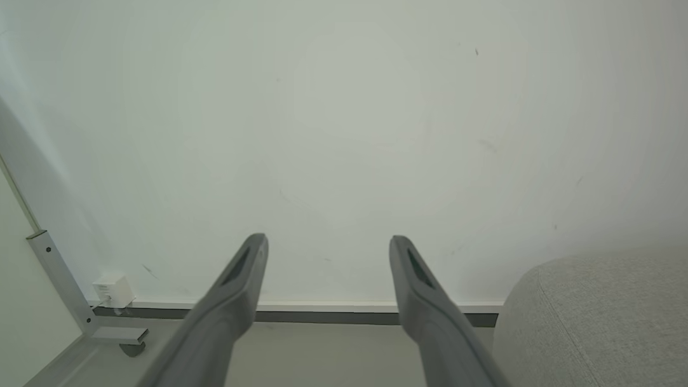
> Depth to pixel (415, 35), please.
a: 14.1 cm
b: 106.4 cm
c: 27.6 cm
d: 54.2 cm
d
> Tell me the distance between the camera and pixel (228, 66).
a: 61.3 cm
b: 18.4 cm
c: 27.5 cm
d: 41.0 cm
a
> What distance separates pixel (586, 104) from the camera?
a: 52.9 cm
b: 25.9 cm
a
> Distance of pixel (597, 86) from the lens?
a: 106.5 cm
b: 51.8 cm
b
